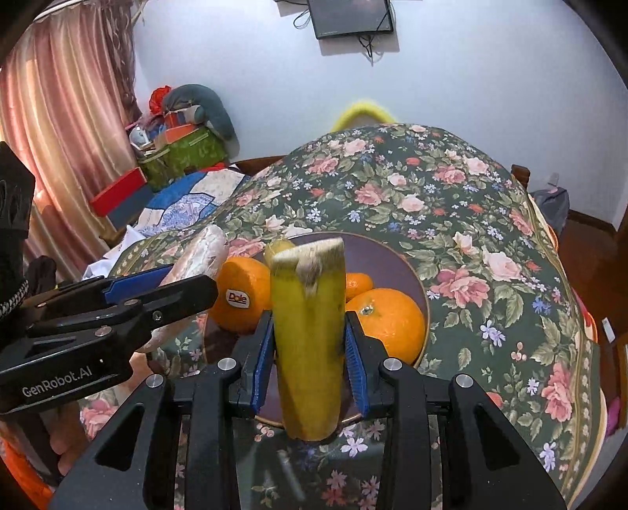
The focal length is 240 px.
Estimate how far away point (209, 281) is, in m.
0.118
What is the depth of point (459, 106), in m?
0.887
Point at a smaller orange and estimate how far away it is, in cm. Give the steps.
Location: (243, 280)
Edge pixels: (234, 332), (251, 258)
Apparent size = √((251 - 234)² + (332 - 258)²) = 76 px
Physical size ≈ 6.3 cm
Distance = focal length × physical size / apparent size = 240 × 6.3 / 76 = 19.9 cm
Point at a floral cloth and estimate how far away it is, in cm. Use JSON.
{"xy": [413, 188], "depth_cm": 36.6}
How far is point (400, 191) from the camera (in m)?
0.367
